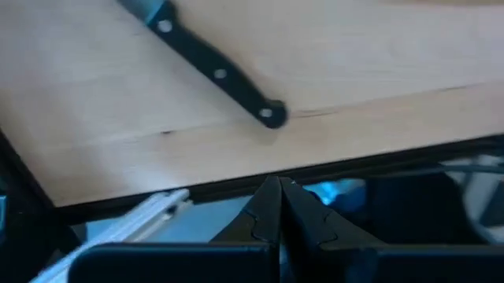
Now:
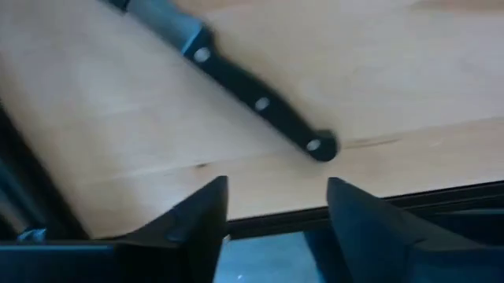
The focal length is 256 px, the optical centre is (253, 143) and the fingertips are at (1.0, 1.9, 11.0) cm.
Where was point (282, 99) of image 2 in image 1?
[239, 71]
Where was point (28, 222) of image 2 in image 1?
out of view
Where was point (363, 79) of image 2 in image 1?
[308, 58]
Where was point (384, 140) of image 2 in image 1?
[326, 111]
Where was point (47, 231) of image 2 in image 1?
[7, 199]
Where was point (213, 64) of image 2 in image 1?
[174, 35]
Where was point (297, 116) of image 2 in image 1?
[251, 87]
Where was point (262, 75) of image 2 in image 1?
[220, 49]
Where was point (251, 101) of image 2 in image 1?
[210, 72]
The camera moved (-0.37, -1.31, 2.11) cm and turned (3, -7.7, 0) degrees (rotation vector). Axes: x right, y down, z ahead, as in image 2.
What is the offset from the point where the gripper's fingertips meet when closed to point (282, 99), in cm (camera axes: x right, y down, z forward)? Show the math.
Same point in image 1: (239, 71)
Lens distortion: small
Corrected for the turn = (239, 71) rotated by (-3, 7.7, 0) degrees = (273, 85)
Disparity in y = 85 - 99 = -14 px
Pixels from centre = 85 - 143 = -58 px
Depth = (focal length * move down - pixels from centre * move ahead) / disparity = (256 * (-1.31) - (-58) * 2.11) / (-14) = (-335.36 - (-122.38)) / (-14) = -212.98 / (-14) = 15.2 cm
Right of the camera = (x - centre x) * depth / focal length = (282 - 253) * 15.2 / 256 = 1.7 cm
Down from the camera = (y - centre y) * depth / focal length = (99 - 143) * 15.2 / 256 = -2.6 cm
From the fingertips = (right, down, depth) - fingertips = (1.7, -2.6, 15.2) - (1.0, 1.9, 11.0) = (0.7, -4.5, 4.2) cm
Would closing now pinch that exact spot? no
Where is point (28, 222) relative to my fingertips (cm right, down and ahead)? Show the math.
Same point in image 1: out of view, so can't triangulate
Depth: about 17.8 cm
Right of the camera: about -15.9 cm
Down from the camera: about 5.6 cm
From the fingertips = (right, down, depth) - fingertips = (-15.9, 5.6, 17.8) - (1.0, 1.9, 11.0) = (-16.9, 3.7, 6.8) cm
Would closing now pinch that exact spot? no
